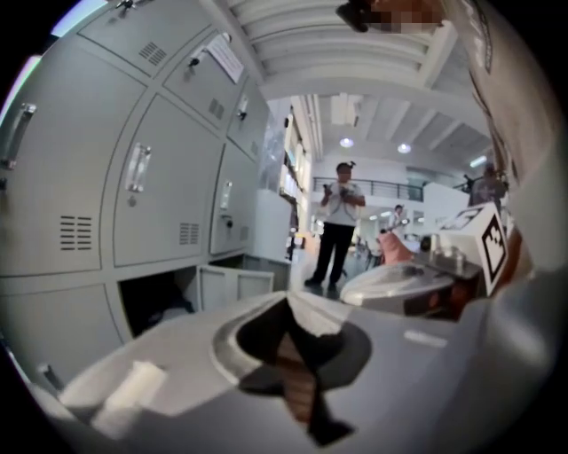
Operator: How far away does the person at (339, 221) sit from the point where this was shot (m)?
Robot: 1.647
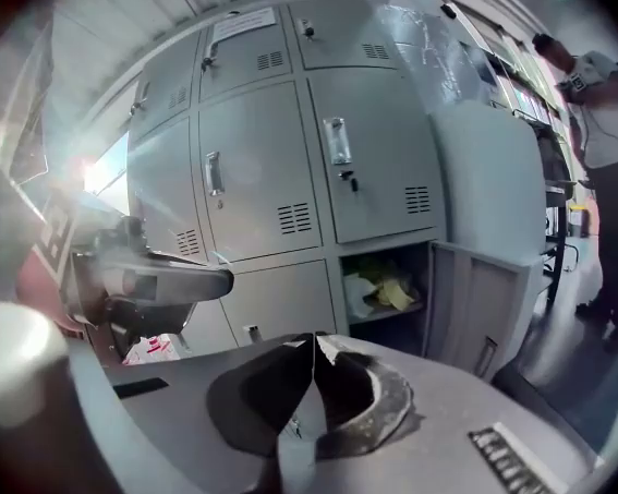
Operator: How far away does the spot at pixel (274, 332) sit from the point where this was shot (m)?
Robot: 0.405
